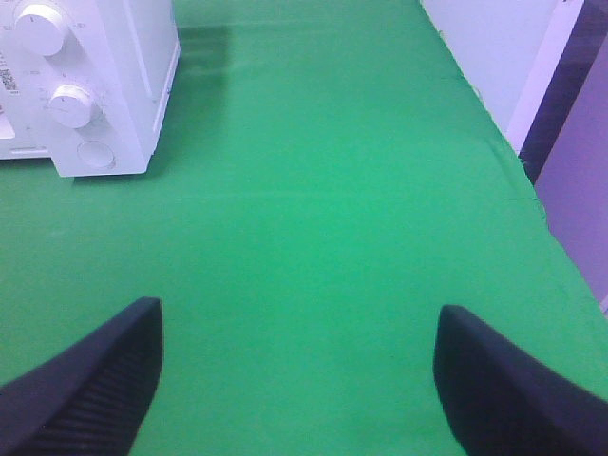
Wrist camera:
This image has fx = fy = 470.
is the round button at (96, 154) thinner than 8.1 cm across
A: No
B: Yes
B
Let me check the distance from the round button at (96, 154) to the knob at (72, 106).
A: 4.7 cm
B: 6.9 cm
B
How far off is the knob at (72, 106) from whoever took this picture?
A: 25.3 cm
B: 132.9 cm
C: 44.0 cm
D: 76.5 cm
C
